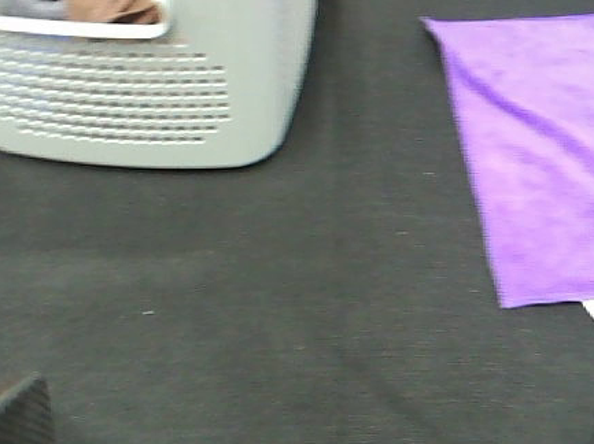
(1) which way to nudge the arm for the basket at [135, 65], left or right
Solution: left
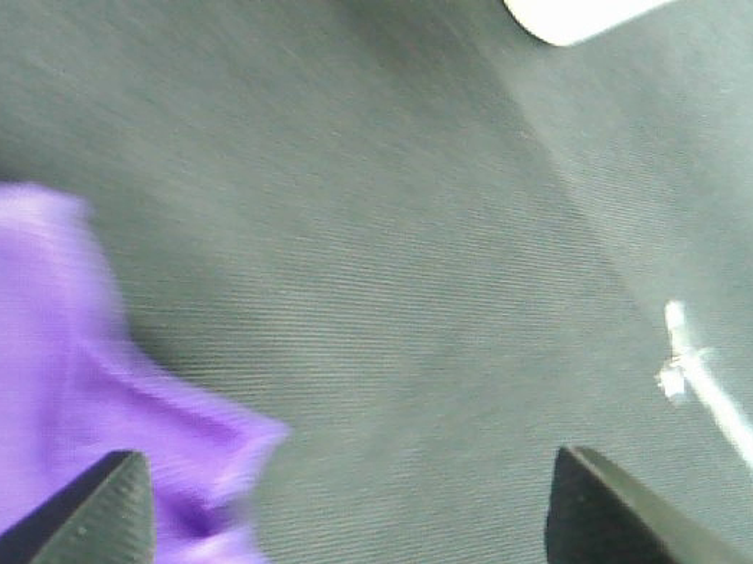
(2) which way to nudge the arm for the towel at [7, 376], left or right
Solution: left
